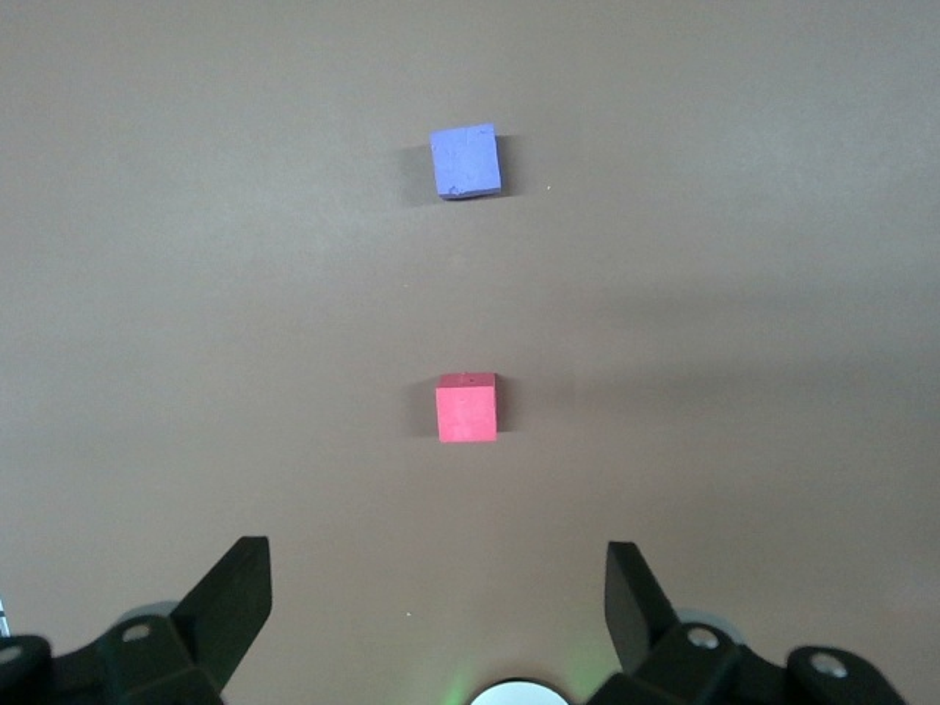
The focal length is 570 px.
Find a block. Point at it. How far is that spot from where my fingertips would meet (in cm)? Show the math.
Where the fingertips would meet: at (438, 574), depth: about 16.4 cm
Block: at (461, 150), depth: about 53.7 cm
Ahead = object depth - fingertip depth = 53.7 - 16.4 = 37.3 cm
Right of the fingertips: about -0.2 cm
Down from the fingertips: about -25.9 cm
Total distance = sqrt(ahead^2 + right^2 + down^2) = sqrt(37.3^2 + (-0.2)^2 + (-25.9)^2) = 45.4 cm
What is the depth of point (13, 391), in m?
0.667
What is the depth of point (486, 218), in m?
0.607
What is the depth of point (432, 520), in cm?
67.9
